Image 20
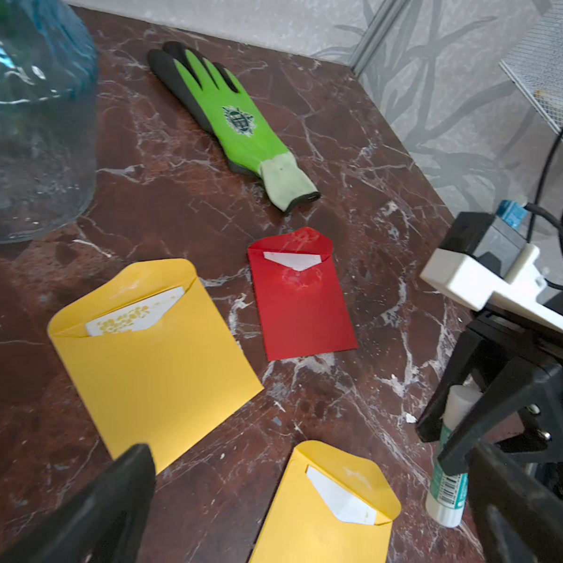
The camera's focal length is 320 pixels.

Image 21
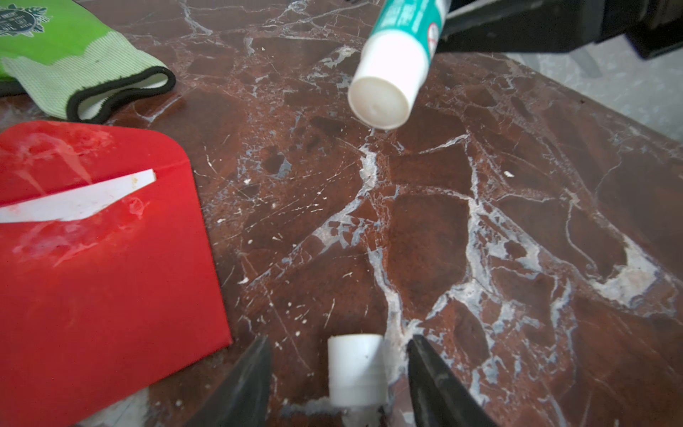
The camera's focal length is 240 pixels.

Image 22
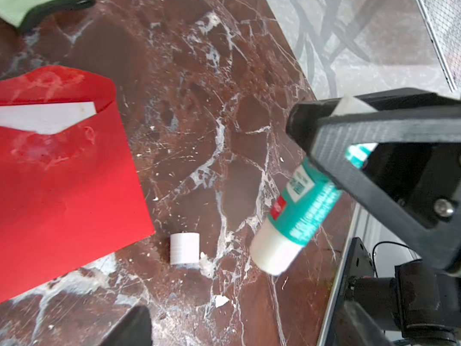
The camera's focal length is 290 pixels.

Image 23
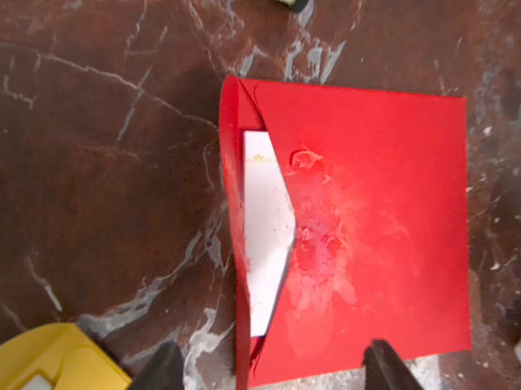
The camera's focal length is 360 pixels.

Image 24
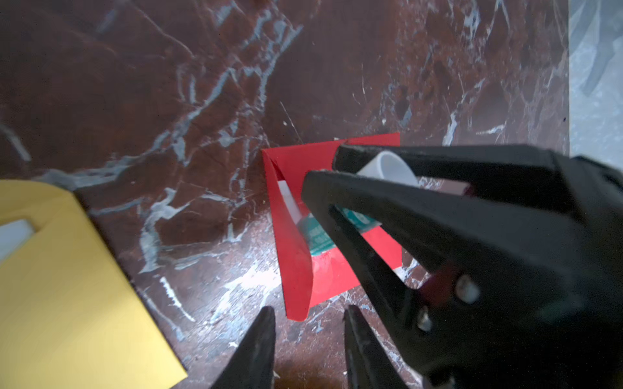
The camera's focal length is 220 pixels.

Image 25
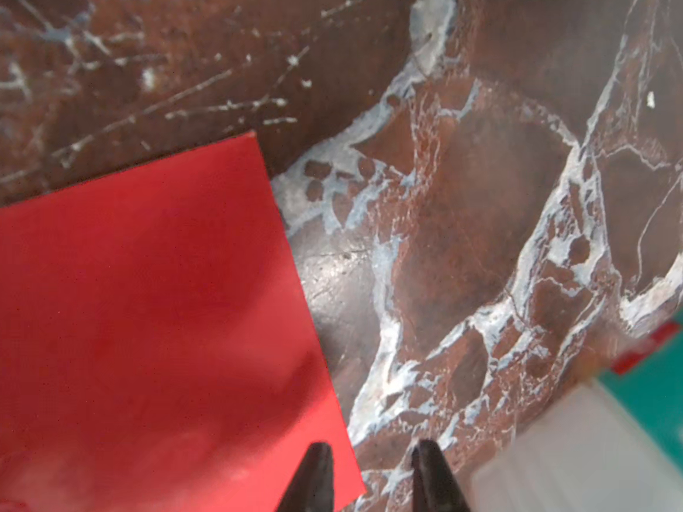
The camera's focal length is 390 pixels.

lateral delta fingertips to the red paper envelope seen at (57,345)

Left: 62 millimetres.

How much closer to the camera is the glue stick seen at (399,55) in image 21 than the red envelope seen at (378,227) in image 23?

80 millimetres.

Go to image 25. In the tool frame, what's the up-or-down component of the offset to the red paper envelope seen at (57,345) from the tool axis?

Up: 36 millimetres.

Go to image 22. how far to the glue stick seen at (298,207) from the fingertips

Around 51 millimetres.

